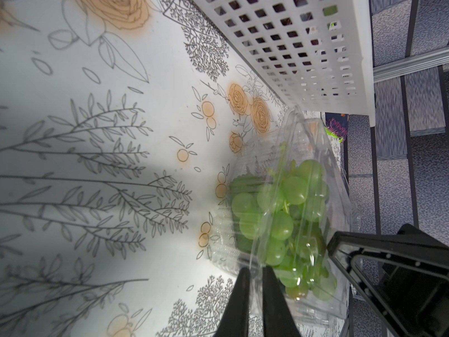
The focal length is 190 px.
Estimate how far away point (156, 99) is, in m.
0.11
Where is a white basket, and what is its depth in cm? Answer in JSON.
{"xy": [305, 47], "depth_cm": 14.1}
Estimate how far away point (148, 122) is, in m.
0.11
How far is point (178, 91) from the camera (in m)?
0.13
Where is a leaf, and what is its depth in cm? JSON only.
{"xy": [128, 62], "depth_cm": 10.2}
